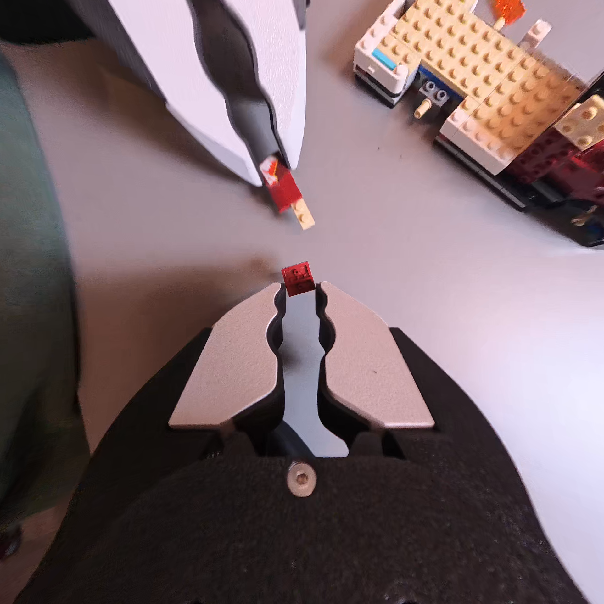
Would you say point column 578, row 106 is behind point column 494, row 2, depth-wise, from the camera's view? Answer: No.
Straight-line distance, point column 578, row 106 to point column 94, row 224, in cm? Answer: I'd say 27.8 cm.
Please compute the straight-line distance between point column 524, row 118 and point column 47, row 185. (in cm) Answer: They're about 30.7 cm apart.
